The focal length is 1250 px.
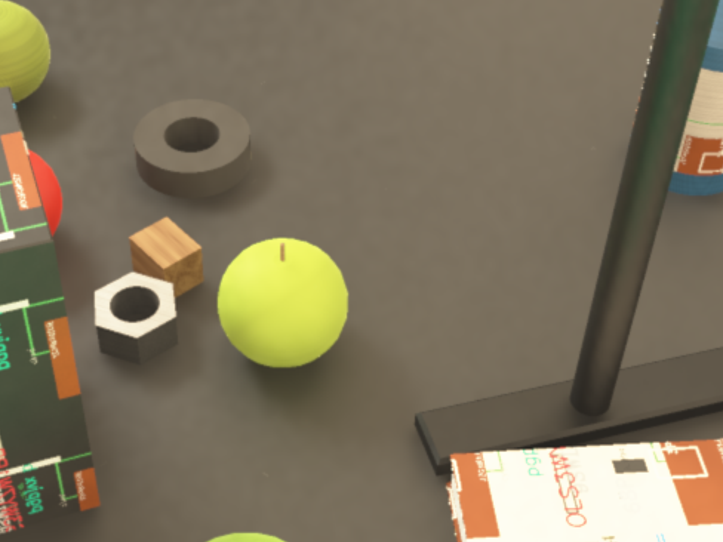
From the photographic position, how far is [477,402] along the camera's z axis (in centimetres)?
58.7

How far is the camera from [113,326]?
59.9cm

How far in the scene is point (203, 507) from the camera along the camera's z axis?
55.4cm

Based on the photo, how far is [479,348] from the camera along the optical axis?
626 mm

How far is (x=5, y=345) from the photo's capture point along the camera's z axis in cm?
46.3

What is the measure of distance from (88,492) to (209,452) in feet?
0.20

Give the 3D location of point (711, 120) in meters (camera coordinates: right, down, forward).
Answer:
(0.187, -0.080, 0.675)

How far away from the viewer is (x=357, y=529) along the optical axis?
550mm

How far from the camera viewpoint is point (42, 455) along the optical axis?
0.51 metres

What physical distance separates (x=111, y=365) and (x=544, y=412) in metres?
0.21

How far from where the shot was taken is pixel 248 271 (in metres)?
0.58

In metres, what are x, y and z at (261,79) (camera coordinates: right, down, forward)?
(-0.062, -0.120, 0.776)

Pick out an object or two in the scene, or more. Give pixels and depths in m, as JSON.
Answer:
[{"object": "block", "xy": [168, 255], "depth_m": 0.629}, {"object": "nut", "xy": [141, 333], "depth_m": 0.596}]
